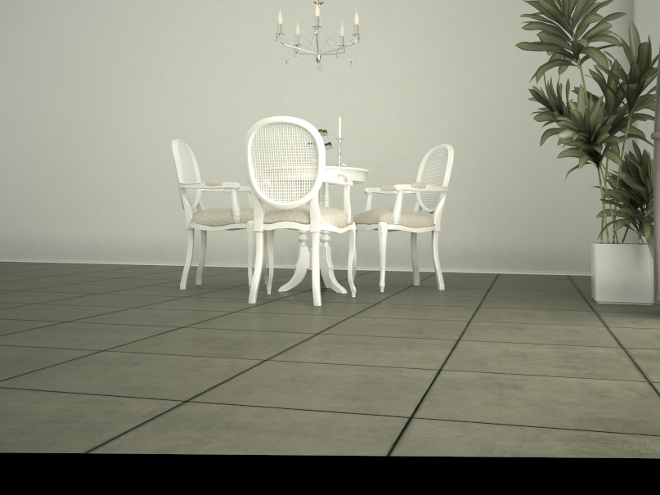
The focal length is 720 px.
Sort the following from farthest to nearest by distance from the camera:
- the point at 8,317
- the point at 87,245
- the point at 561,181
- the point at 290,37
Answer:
the point at 87,245, the point at 290,37, the point at 561,181, the point at 8,317

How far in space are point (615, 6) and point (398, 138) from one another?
2.41m

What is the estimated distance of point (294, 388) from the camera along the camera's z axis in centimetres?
208

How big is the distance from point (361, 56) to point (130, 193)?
295 centimetres

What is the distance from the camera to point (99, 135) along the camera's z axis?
8.06 meters

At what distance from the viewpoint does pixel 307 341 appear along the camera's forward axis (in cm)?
288

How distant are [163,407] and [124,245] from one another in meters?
6.43

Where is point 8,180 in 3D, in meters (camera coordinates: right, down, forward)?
(-3.70, -0.78, 8.38)

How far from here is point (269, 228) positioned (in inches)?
165

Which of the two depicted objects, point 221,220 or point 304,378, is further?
point 221,220

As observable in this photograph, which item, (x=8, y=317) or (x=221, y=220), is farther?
(x=221, y=220)

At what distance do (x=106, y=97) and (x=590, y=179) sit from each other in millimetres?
5226

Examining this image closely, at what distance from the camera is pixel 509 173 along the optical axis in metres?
6.88

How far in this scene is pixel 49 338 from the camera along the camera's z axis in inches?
115

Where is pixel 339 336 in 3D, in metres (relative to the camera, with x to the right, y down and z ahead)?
(0.04, 0.36, 3.00)

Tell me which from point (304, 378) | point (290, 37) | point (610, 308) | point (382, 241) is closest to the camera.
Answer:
point (304, 378)

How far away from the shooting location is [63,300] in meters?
4.30

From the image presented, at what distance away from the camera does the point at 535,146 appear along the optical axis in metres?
6.81

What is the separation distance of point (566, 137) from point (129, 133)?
523 centimetres

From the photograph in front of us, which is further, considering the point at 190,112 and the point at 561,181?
the point at 190,112

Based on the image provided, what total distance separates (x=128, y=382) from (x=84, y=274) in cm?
456

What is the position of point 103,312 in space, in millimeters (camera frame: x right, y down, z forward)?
(-1153, 324, 3773)

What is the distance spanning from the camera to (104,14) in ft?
26.3
